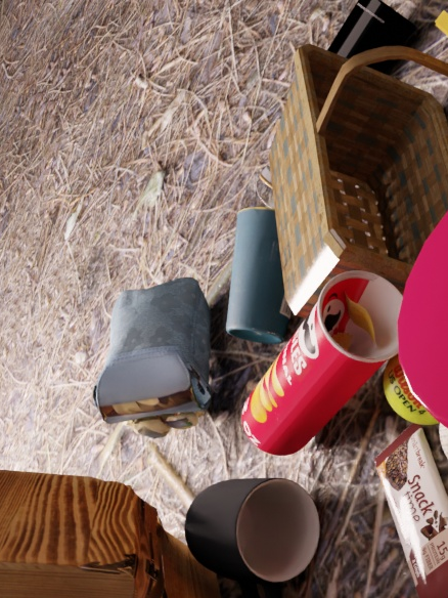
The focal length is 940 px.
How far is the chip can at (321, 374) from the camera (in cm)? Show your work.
Edge pixels: (385, 279), (267, 454)
Real size across the line of sight ≈ 16.7 cm
Apparent size = √((385 − 267)² + (454 − 279)²) = 211 px
Distance = focal length × real size / apparent size = 940 × 16.7 / 211 = 74.4 cm
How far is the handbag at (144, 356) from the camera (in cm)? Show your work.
Edge pixels: (157, 285), (155, 437)
Real size across the line of sight ≈ 16.5 cm
Apparent size = √((157 − 155)² + (437 − 285)²) = 152 px
Distance = focal length × real size / apparent size = 940 × 16.5 / 152 = 102.0 cm
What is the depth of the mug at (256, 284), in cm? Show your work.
Edge pixels: (267, 207), (254, 342)
Real size across the line of sight ≈ 13.5 cm
Apparent size = √((267 − 254)² + (342 − 207)²) = 136 px
Distance = focal length × real size / apparent size = 940 × 13.5 / 136 = 93.3 cm
